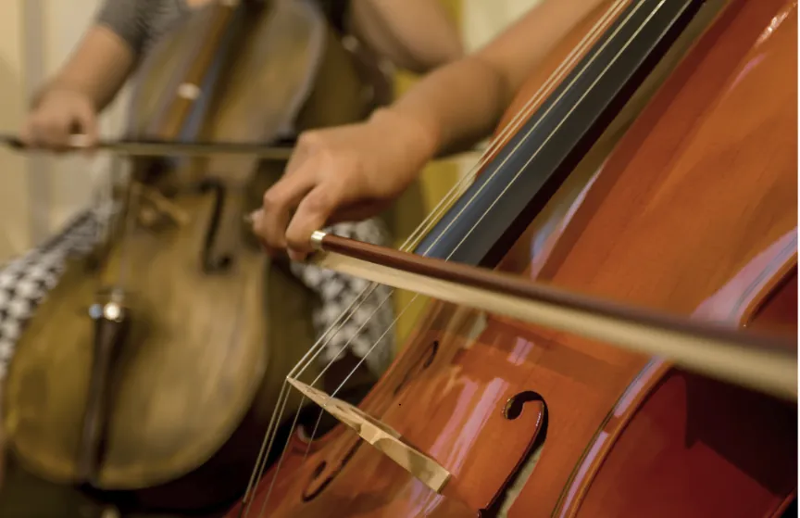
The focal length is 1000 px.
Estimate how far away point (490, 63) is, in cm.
63.7
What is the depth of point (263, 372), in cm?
65.9
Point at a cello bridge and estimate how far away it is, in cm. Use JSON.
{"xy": [381, 437], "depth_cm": 44.9}
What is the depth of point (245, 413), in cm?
65.7
